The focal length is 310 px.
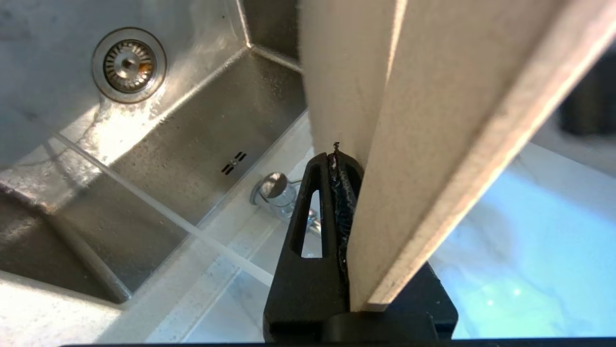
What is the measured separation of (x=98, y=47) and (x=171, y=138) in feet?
0.556

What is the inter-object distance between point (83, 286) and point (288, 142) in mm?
355

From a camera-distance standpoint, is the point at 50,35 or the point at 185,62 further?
the point at 185,62

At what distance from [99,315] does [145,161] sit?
0.250m

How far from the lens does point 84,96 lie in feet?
1.445

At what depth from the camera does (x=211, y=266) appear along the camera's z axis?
51.9 centimetres

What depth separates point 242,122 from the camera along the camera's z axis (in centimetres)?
56.3

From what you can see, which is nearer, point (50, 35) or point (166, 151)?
point (50, 35)

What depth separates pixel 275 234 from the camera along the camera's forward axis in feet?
1.819

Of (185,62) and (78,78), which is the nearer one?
(78,78)

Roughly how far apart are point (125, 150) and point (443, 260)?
573mm

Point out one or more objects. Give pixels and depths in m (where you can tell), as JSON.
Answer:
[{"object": "board", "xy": [433, 120]}, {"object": "steel sink", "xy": [202, 135], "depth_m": 0.547}]

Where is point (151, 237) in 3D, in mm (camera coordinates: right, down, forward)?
(-235, 96, 458)

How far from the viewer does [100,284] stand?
40.0cm

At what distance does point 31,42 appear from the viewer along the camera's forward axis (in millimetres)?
365

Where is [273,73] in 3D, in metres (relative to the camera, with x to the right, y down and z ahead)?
(-0.072, -0.201, 0.624)

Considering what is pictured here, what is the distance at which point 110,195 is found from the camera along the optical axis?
1.607ft

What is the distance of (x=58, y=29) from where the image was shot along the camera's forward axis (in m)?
0.381
